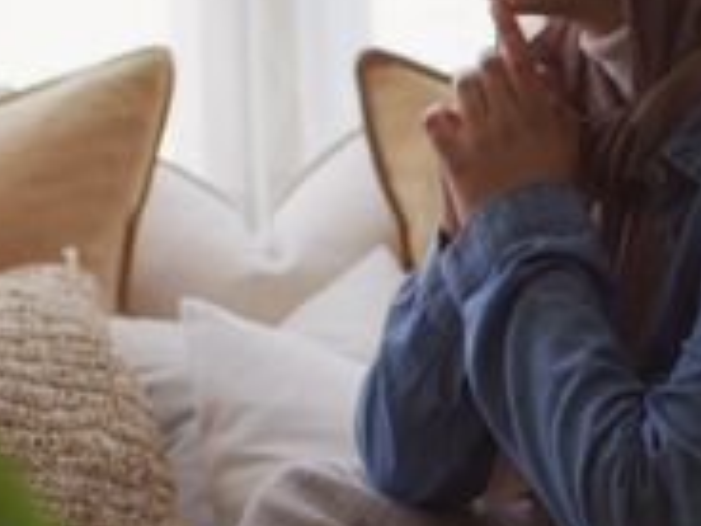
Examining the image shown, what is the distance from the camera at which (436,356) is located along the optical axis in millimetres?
2631

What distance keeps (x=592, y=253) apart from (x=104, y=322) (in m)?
0.57

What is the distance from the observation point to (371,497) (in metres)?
2.74

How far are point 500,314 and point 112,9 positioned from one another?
1227 millimetres

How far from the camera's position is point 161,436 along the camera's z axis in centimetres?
305

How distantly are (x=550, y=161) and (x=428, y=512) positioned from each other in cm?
33

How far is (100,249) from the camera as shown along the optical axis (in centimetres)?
321

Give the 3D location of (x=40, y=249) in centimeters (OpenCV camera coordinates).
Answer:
(-28, -1, 316)

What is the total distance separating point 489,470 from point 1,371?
1.28ft

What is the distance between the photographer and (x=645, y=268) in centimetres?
258

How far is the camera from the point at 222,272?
11.2 ft

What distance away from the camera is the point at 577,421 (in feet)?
7.87

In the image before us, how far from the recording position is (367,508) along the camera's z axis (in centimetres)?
273

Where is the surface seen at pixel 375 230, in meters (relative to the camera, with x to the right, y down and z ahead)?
(0.02, -0.03, 3.45)

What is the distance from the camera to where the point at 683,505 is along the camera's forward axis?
235 centimetres

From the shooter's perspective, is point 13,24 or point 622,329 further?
point 13,24

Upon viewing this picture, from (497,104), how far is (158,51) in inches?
31.2

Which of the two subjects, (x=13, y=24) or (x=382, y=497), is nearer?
(x=382, y=497)

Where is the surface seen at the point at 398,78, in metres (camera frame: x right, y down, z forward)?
(0.05, -0.18, 3.42)

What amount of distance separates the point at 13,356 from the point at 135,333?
41 cm
